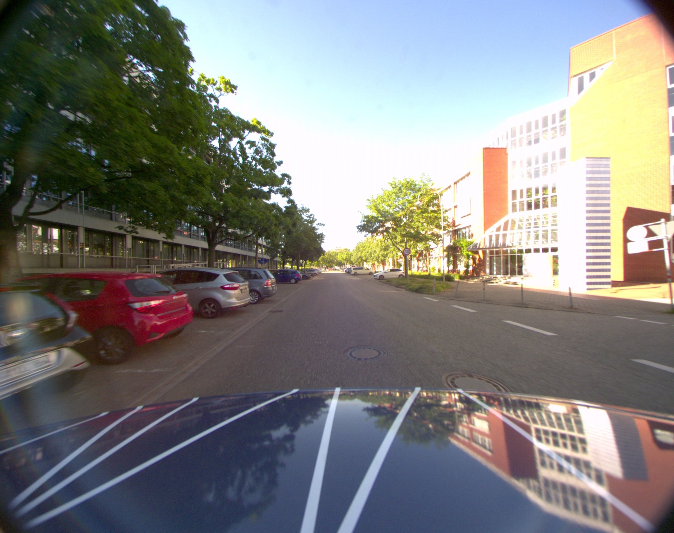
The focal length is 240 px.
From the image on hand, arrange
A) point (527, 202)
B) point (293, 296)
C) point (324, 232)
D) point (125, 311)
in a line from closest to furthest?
point (125, 311), point (293, 296), point (527, 202), point (324, 232)

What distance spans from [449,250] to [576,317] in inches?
1023

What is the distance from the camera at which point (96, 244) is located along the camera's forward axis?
62.2 ft

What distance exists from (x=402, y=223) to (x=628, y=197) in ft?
53.4

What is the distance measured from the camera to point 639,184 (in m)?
17.0

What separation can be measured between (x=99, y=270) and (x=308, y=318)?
1958 cm

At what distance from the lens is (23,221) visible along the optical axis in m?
6.87

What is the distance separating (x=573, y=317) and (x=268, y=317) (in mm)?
10858

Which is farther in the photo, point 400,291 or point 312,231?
point 312,231

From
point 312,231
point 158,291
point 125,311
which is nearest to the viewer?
point 125,311

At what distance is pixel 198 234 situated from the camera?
33.5m

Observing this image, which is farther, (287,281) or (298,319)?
(287,281)

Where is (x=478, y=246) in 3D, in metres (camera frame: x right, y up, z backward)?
(15.46, 2.46, -26.06)

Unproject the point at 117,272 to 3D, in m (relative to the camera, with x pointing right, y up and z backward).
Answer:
(-17.94, -0.25, -19.22)

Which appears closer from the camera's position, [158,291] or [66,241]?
[158,291]

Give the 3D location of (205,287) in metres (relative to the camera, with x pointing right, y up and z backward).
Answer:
(-4.11, -0.57, -7.32)

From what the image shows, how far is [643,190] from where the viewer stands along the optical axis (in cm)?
1686

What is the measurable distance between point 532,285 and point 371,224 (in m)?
14.3

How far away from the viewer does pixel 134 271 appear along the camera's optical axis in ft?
68.3

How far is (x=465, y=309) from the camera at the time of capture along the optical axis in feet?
32.8

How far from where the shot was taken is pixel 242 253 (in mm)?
46880

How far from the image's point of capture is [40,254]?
558 inches

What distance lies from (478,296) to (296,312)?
36.2ft
